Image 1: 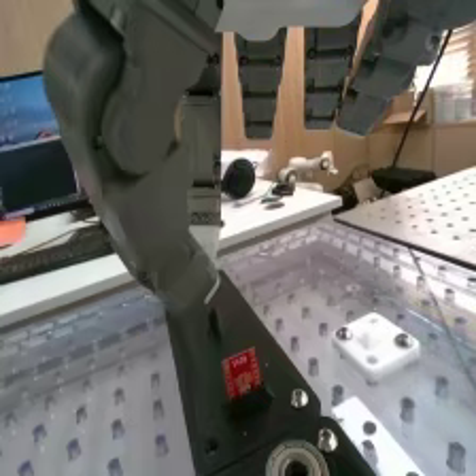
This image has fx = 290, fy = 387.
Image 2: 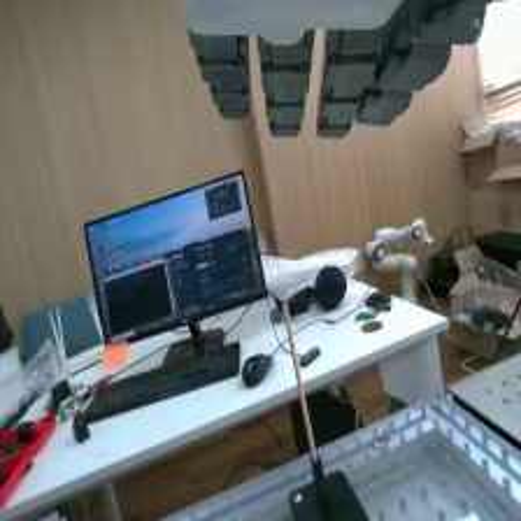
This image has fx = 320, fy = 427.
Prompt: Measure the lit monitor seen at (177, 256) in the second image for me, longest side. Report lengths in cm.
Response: 54.4 centimetres.

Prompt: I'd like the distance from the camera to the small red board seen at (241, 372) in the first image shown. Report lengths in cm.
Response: 16.3 centimetres.

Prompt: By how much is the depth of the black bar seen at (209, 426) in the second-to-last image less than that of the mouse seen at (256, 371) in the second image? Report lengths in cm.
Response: 62.3 centimetres.

